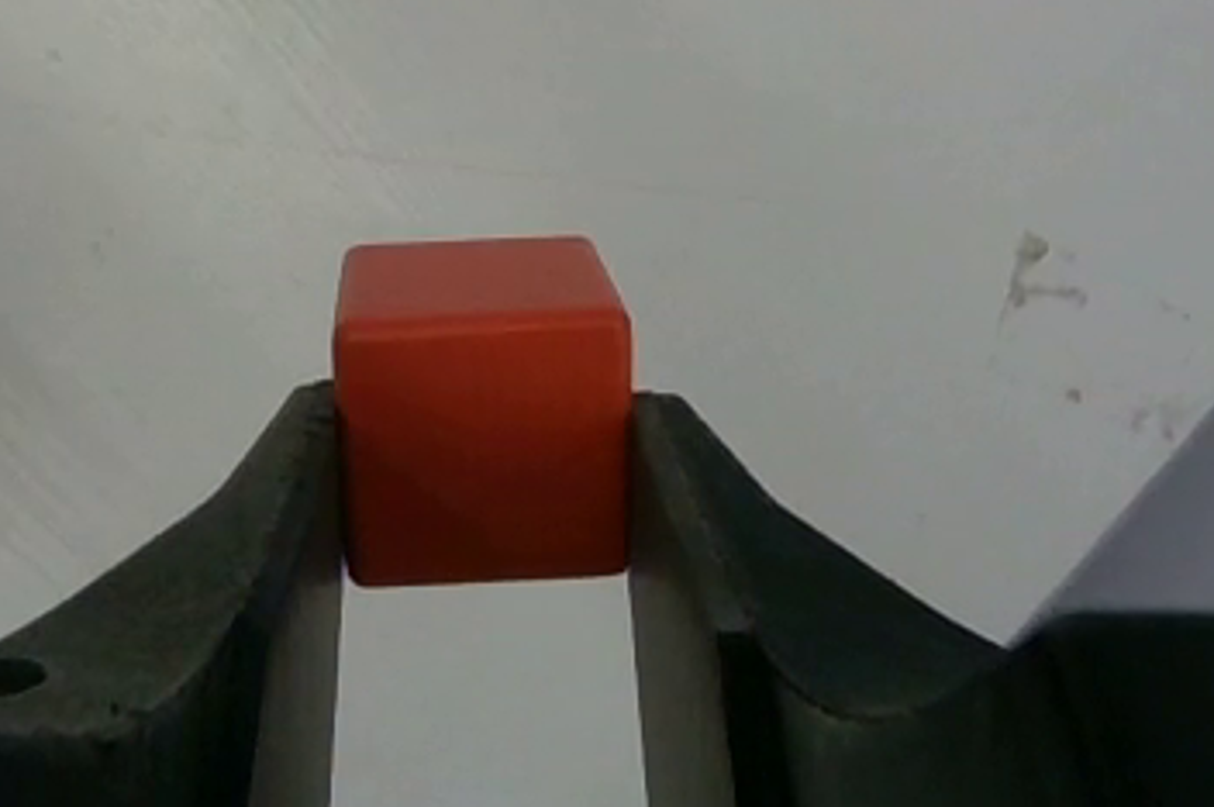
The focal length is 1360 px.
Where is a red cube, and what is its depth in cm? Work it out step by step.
Position in the image: (481, 353)
Edges: (340, 416), (629, 405)
Apparent size = √((629 − 340)² + (416 − 405)²) = 289 px
Physical size ≈ 2.8 cm
Depth = focal length × physical size ÷ apparent size = 1360 × 2.8 ÷ 289 = 13.2 cm
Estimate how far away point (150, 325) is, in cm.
33.9
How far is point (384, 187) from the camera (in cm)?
35.6
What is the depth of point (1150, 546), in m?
0.467
